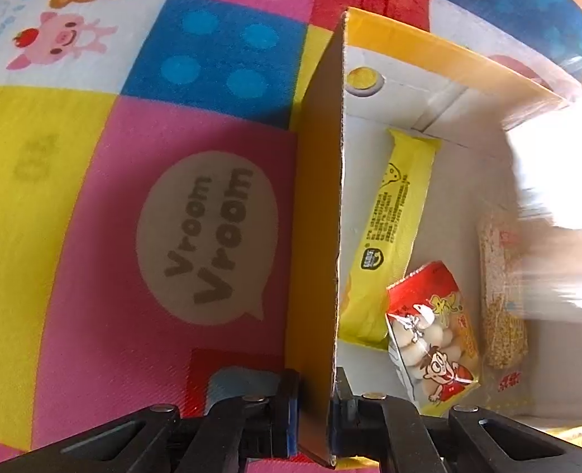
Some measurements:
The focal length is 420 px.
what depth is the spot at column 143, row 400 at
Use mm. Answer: 171 millimeters
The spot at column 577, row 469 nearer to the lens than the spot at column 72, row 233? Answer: yes
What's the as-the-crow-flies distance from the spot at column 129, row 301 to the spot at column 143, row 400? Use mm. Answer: 46 millimeters
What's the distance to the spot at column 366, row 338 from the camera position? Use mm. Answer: 197 millimeters
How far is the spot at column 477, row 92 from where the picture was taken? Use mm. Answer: 205 millimeters
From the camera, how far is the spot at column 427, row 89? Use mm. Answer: 210 millimeters
